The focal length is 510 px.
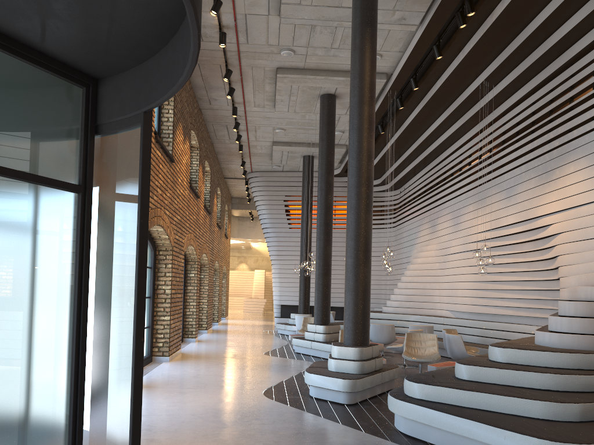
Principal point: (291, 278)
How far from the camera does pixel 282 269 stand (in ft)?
67.0

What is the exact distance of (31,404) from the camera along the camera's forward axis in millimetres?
2816

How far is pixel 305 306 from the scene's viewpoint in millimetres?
16936

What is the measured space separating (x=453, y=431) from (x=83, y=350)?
10.8 feet

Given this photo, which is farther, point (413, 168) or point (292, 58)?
point (413, 168)

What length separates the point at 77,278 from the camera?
10.1 feet

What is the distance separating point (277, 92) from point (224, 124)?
3265 millimetres

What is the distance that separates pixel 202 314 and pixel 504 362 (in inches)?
481

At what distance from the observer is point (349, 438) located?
16.7 ft

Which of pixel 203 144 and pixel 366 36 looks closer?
pixel 366 36

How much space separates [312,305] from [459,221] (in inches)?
340

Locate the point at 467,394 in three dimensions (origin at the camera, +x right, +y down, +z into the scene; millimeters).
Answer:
(1704, 1128, 4946)

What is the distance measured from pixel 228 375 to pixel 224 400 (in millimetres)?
1941

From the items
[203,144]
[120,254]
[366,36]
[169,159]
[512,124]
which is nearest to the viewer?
[120,254]

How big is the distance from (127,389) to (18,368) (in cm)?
58

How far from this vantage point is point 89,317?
3.17m

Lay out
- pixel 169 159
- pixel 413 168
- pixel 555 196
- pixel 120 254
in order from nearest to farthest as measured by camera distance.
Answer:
pixel 120 254 < pixel 555 196 < pixel 169 159 < pixel 413 168

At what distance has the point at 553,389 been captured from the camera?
4.98m

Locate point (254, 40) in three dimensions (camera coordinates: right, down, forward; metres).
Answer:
(-0.68, -4.46, 9.59)

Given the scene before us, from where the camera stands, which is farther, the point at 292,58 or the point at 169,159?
the point at 292,58

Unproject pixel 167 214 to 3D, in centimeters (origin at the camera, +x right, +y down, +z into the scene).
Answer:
(-227, -118, 944)

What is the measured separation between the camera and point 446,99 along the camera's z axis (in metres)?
11.2

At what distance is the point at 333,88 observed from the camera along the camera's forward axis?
1140 centimetres
